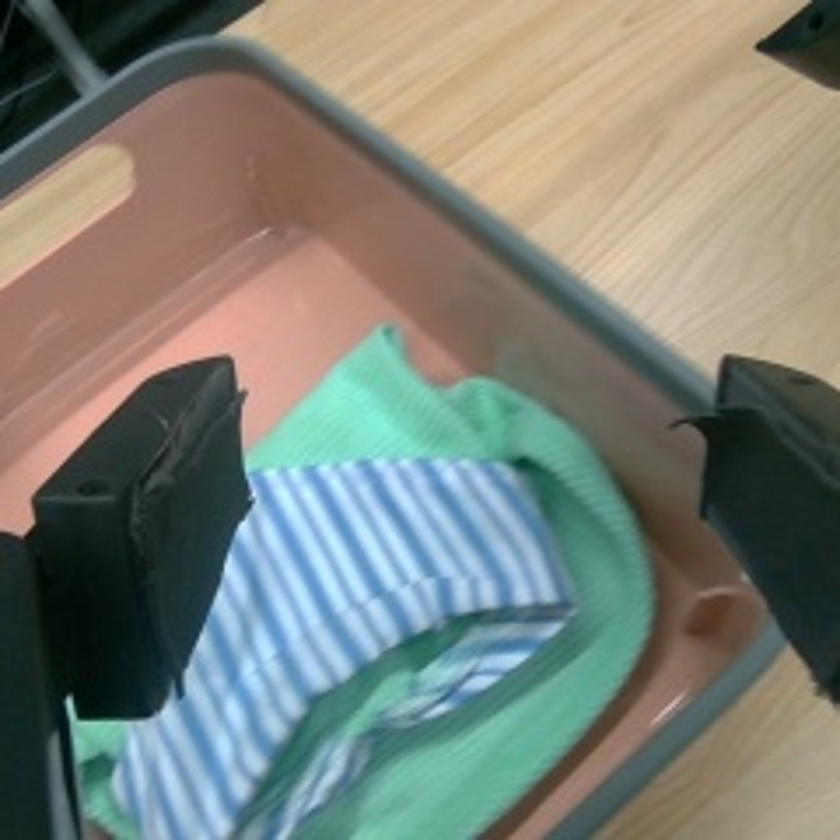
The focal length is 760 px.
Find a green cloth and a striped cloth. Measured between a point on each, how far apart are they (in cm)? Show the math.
Green cloth: at (460, 764), depth ≈ 20.4 cm
Striped cloth: at (390, 551), depth ≈ 22.4 cm
Offset in the image plane ≈ 5.8 cm
Depth offset = 22.4 − 20.4 = 2.0 cm
Straight-line distance = √(offset in the image plane² + depth offset²) = √(5.8² + 2.0²) = 6.1 cm
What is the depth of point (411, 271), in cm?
25.7
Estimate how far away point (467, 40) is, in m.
0.373
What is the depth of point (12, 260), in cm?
27.8
